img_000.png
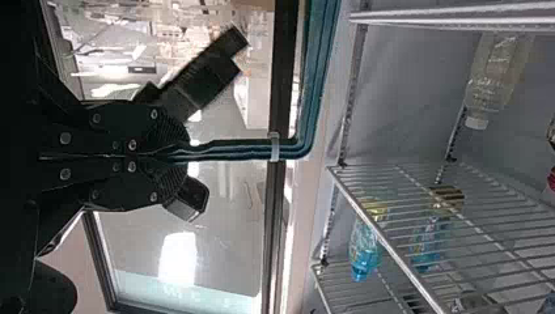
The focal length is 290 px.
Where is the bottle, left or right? Right.
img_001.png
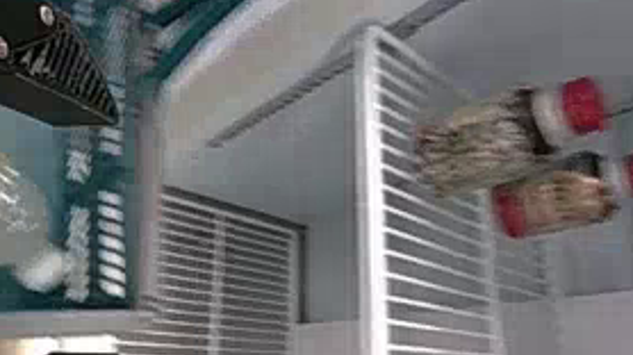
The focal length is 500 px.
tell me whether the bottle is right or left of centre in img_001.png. Right.
